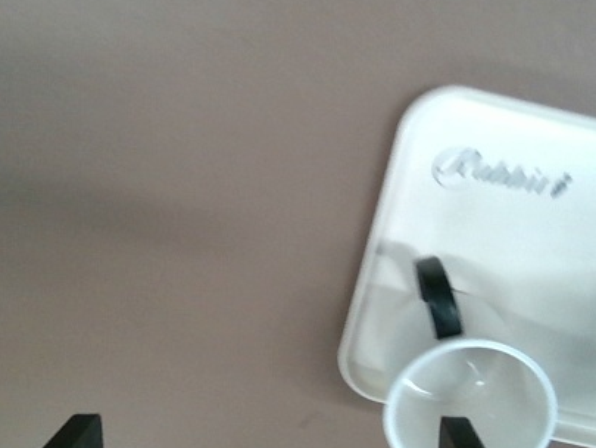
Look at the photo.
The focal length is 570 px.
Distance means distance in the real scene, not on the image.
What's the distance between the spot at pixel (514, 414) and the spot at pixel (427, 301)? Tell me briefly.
approx 4.2 inches

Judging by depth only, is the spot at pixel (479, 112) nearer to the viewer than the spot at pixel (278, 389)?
Yes

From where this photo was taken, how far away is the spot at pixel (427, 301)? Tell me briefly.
The spot at pixel (427, 301) sits about 12.5 inches away.

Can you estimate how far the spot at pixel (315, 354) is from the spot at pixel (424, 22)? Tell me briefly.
Just about 9.1 inches.

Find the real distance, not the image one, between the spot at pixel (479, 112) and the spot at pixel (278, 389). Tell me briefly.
Best guess: 9.3 inches.

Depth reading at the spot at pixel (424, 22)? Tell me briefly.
13.5 inches from the camera.

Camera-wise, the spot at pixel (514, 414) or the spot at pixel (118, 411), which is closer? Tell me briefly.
The nearer one is the spot at pixel (514, 414).

